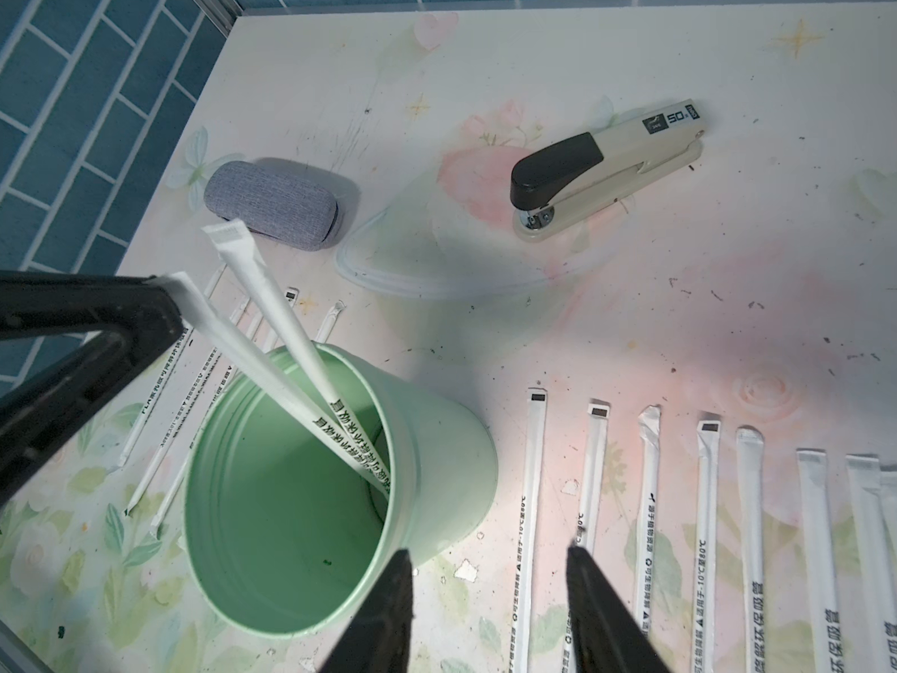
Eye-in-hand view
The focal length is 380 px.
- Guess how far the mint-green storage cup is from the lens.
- 0.200 meters.
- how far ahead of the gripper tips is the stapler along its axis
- 0.237 meters.
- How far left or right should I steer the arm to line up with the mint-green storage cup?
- 0.116 meters left.
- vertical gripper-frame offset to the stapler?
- 0.067 meters up.
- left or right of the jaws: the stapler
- Right.
